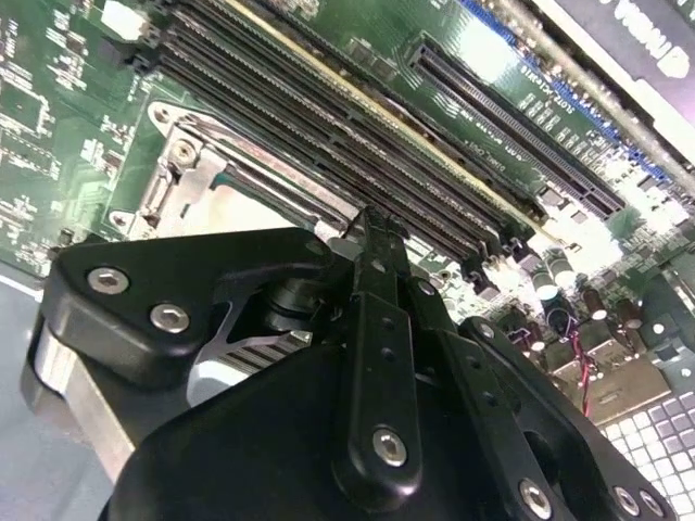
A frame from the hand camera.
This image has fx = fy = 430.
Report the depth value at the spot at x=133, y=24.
117 mm
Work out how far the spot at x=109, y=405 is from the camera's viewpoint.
64 mm
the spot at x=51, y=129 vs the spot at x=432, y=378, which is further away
the spot at x=51, y=129
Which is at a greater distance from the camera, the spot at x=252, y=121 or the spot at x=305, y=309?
the spot at x=252, y=121
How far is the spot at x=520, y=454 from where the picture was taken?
72 mm
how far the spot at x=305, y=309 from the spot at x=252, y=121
74 mm
